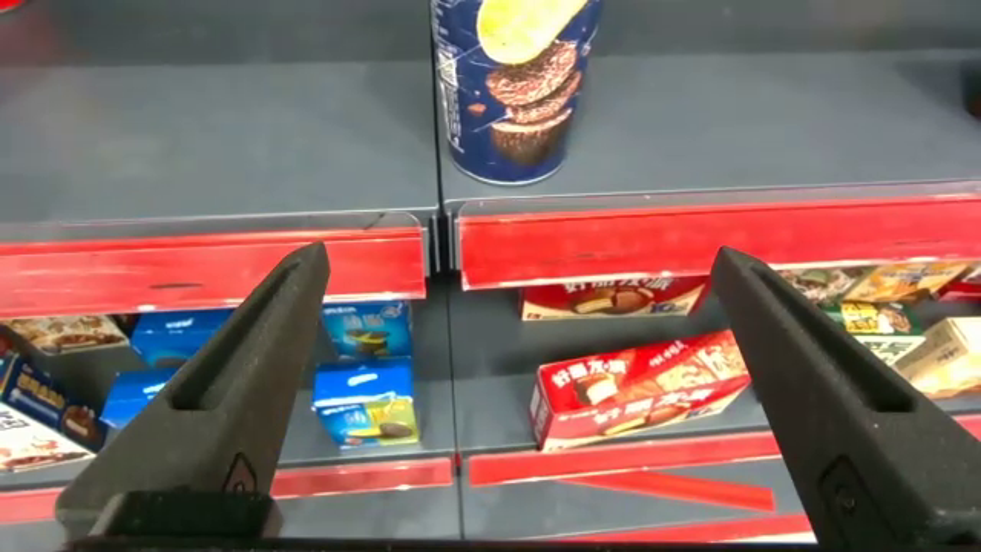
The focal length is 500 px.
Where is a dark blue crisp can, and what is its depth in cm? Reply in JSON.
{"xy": [512, 43], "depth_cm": 20.4}
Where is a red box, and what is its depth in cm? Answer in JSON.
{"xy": [607, 396], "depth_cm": 48.1}
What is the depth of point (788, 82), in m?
0.314
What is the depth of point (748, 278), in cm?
11.0
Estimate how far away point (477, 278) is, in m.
0.264
